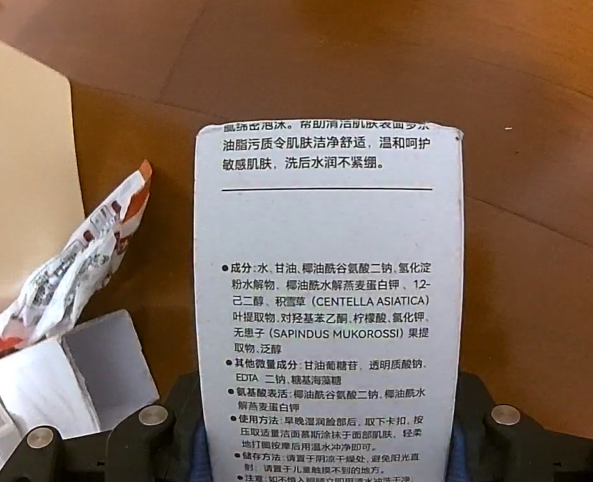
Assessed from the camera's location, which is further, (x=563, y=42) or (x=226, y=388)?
(x=563, y=42)

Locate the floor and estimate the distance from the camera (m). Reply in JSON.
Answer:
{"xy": [524, 25], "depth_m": 0.159}

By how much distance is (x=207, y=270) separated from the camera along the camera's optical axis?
0.266ft

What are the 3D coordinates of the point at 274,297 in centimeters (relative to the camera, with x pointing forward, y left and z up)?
(7.9, 0.4, -1.1)

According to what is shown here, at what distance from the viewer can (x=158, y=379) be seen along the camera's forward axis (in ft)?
0.719

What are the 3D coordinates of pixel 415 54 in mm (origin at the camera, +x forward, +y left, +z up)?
(179, -59, 95)

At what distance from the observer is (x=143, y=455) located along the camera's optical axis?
0.211 feet

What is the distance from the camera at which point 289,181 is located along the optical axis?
7.9 cm

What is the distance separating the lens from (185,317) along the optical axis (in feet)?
0.704

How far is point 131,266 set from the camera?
23.2 cm

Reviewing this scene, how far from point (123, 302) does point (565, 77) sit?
11.06 inches

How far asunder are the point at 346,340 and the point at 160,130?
0.204 metres

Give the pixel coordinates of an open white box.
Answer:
(77, 377)

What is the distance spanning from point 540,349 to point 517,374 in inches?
0.60

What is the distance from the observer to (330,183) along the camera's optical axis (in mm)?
78

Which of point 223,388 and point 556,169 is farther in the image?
point 556,169

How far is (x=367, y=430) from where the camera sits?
7.6 cm

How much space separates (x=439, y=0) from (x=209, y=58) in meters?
0.141

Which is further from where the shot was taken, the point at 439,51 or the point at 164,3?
the point at 164,3
